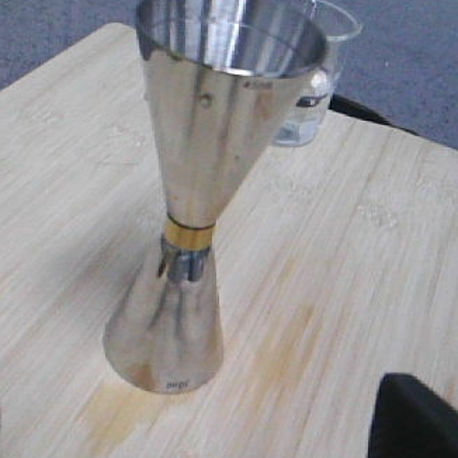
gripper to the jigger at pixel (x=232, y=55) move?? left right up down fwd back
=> right: 1 cm, up: 5 cm and forward: 9 cm
